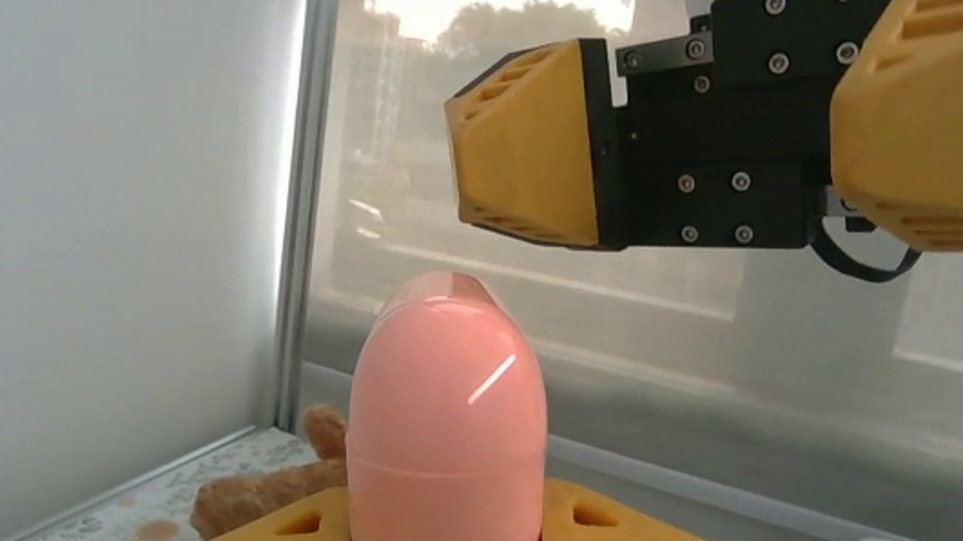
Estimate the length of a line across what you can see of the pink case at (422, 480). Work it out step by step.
Actual size ≈ 2.0 cm
Edges: (346, 477), (542, 486)
Size in pixels = √((542 − 346)² + (486 − 477)²) = 196 px
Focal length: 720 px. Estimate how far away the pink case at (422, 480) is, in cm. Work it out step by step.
Distance = focal length × actual size / size in pixels = 720 × 2.0 / 196 = 7.3 cm
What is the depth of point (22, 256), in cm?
67.2
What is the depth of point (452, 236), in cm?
93.6
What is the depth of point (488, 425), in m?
0.068
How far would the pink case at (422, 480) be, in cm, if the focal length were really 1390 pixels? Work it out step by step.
Distance = focal length × actual size / size in pixels = 1390 × 2.0 / 196 = 14.2 cm
